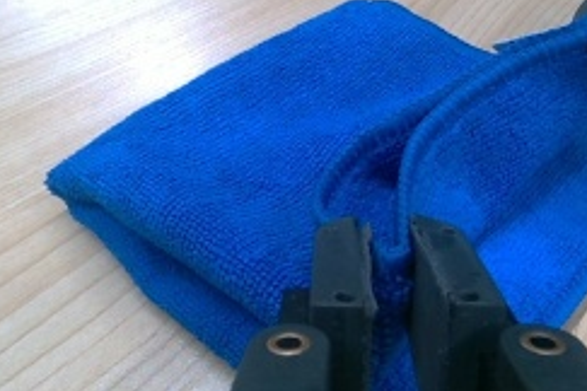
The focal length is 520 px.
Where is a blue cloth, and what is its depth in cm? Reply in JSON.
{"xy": [247, 179], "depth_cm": 15.4}
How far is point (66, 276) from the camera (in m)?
0.156
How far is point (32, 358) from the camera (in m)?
0.140
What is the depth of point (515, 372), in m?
0.061
